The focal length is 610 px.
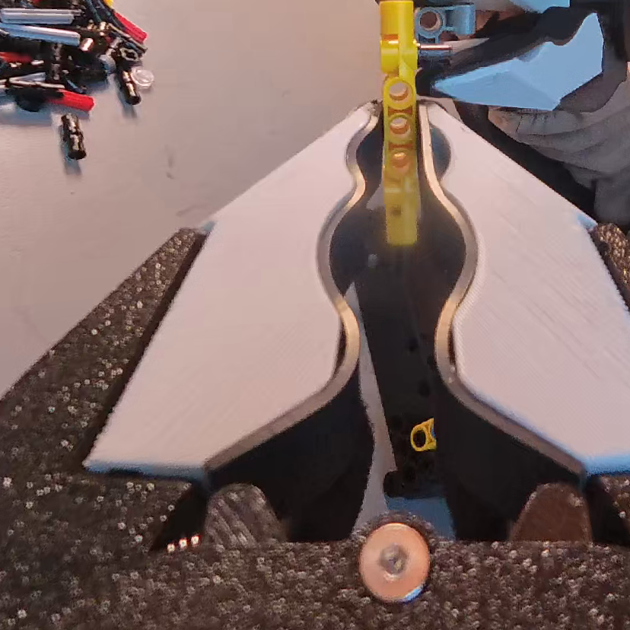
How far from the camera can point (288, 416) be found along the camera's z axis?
0.07 metres

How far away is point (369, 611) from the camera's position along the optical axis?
0.06 m

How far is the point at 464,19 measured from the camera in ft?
0.45

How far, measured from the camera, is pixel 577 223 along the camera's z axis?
3.59 inches

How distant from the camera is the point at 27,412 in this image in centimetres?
7.8

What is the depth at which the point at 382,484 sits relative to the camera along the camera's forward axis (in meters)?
0.21

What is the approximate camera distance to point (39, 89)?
194 millimetres

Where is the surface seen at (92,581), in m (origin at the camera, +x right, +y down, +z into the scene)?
(-0.018, 0.022, 0.065)

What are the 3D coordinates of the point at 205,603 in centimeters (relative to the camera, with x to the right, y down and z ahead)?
(-0.8, 2.2, 5.8)

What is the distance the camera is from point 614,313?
3.09 inches
